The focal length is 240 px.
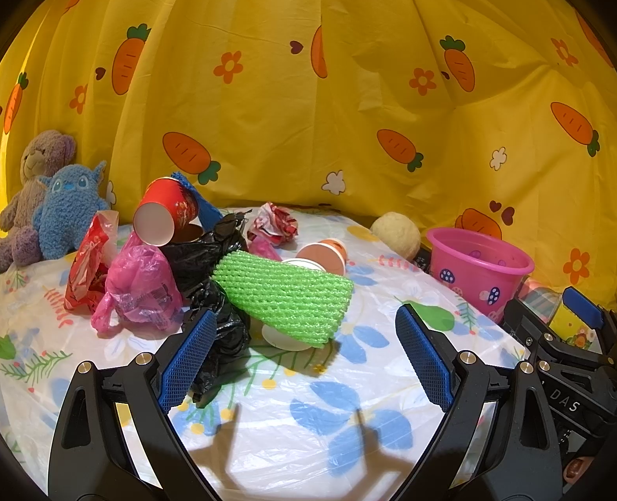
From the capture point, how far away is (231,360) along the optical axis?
18.7 cm

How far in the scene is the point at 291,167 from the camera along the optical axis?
504mm

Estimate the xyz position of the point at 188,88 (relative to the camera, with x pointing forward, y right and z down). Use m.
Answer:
(0.401, -0.274, -0.369)

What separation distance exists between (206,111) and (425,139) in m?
0.604

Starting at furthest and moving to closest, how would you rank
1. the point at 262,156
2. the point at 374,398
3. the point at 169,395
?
the point at 262,156 → the point at 374,398 → the point at 169,395

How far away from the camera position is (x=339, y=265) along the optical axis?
308mm

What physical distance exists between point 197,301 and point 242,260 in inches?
2.29

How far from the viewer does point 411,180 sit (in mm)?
668

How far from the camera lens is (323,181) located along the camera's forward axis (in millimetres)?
527

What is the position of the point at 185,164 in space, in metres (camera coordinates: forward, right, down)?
(0.486, -0.291, -0.204)

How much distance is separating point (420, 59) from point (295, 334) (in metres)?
0.699

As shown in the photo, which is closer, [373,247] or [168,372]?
[168,372]

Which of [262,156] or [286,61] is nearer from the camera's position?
[286,61]

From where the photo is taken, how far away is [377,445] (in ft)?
0.453

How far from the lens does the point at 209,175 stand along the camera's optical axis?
1.707 ft

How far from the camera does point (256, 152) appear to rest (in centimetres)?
48.2

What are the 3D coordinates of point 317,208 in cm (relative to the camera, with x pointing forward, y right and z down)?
(62.4, 2.4, -11.1)

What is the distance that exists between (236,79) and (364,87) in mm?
336

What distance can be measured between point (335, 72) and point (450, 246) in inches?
19.66

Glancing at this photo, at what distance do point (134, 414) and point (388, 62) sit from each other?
742 mm

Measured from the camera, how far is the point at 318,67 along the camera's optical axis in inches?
14.82

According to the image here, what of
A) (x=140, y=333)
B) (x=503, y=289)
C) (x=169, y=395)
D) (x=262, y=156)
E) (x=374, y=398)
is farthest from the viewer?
(x=262, y=156)

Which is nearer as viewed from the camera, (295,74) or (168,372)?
(168,372)
